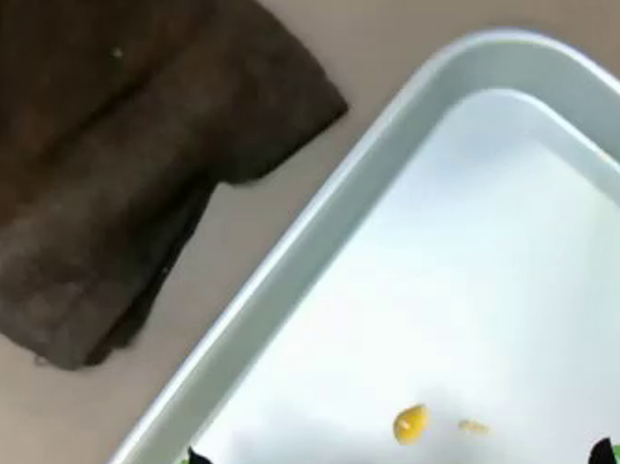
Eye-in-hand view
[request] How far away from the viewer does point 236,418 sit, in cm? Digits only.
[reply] 23.8
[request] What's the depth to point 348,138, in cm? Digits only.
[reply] 26.7
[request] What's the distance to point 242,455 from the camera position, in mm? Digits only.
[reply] 235
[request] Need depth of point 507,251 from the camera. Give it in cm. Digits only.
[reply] 25.7
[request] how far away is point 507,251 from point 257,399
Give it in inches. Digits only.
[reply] 4.4
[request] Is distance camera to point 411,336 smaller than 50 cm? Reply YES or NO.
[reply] YES.
